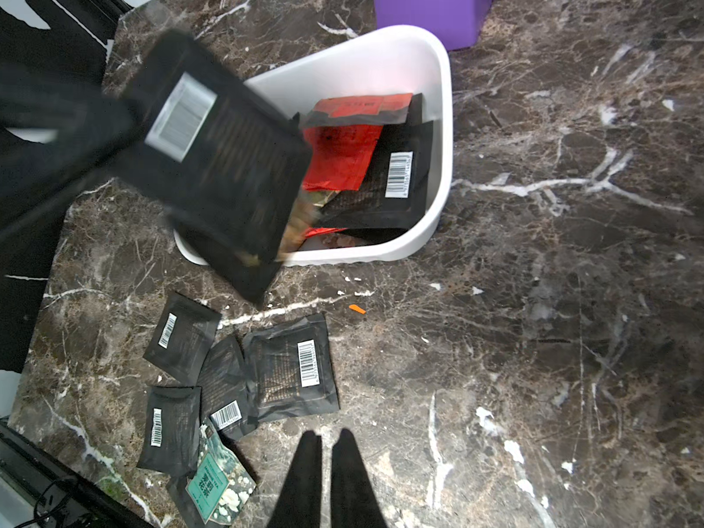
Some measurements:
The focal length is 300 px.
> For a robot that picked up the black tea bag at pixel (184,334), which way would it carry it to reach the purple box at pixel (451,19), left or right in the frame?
Right.
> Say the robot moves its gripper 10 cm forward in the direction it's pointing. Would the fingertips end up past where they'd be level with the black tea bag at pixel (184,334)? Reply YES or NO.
NO.
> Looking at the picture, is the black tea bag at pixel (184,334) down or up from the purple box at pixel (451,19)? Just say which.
Down.
